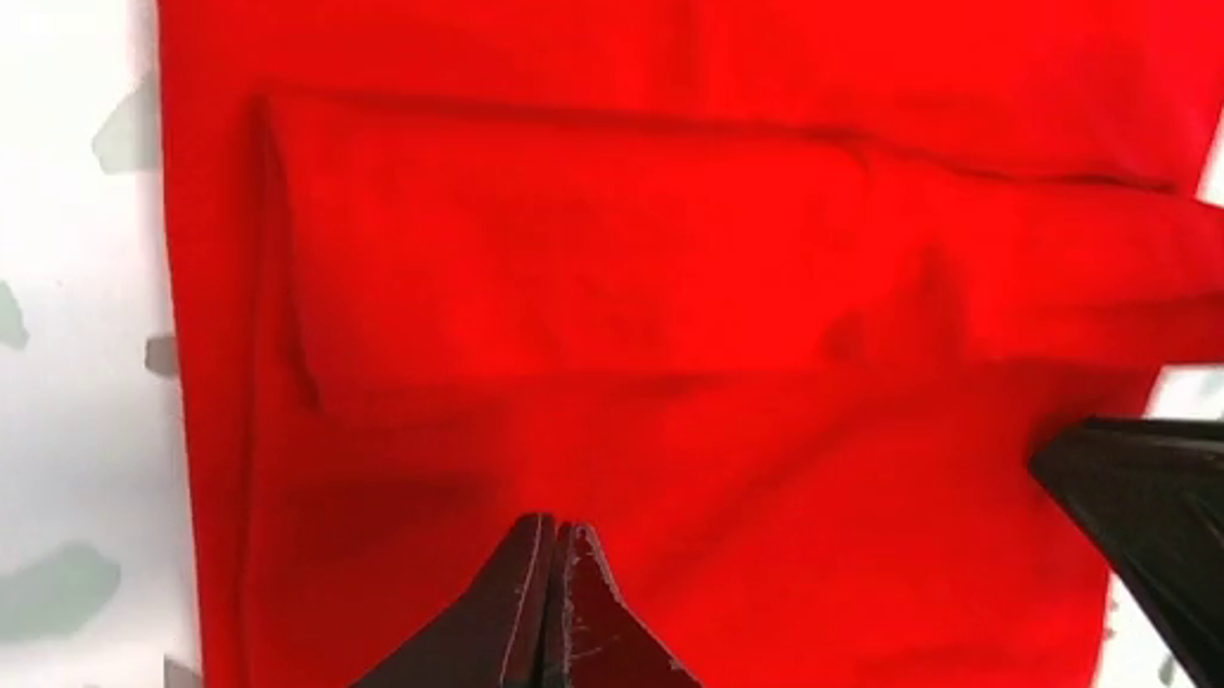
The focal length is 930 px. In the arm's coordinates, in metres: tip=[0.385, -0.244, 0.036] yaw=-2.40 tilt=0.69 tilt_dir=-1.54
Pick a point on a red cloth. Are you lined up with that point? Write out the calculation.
Red cloth: at (693, 183)
Spot straight below the gripper: (502, 483)
Gap right in the picture ≈ 0.032 m
Gap up in the picture ≈ 0.052 m
Picture right, in the arm's axes = (cos(yaw), sin(yaw)) = (cos(-2.40), sin(-2.40)) = (-0.737, -0.675)
Picture up, in the arm's axes = (-sin(yaw), cos(yaw)) = (0.675, -0.737)
Move = gap right · picture right + gap up · picture up = 0.032 · (-0.737, -0.675) + 0.052 · (0.675, -0.737) = (0.012, -0.060) m
Goal = tip + move = (0.385, -0.244) + (0.012, -0.060) = (0.397, -0.304) m
Length of the move = √(0.012² + (-0.060)²) = 0.061 m
Lined up (within 0.02 m)? 0.061 ≥ 0.02, so no
